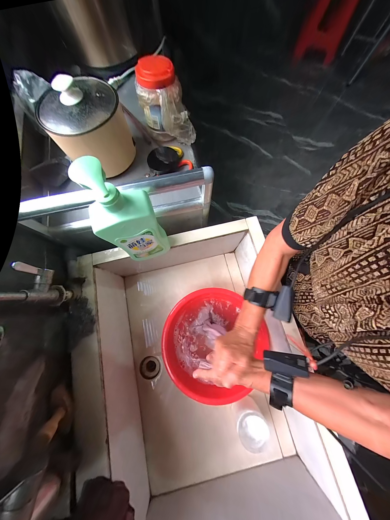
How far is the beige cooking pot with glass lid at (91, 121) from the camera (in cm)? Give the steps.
Edges: (49, 86), (125, 171)
Real size ≈ 27.0 cm
Size in pixels = √((125 − 49)² + (171 − 86)²) = 114 px
Focal length ≈ 160 px
Distance = focal length × real size / size in pixels = 160 × 27.0 / 114 = 37.9 cm
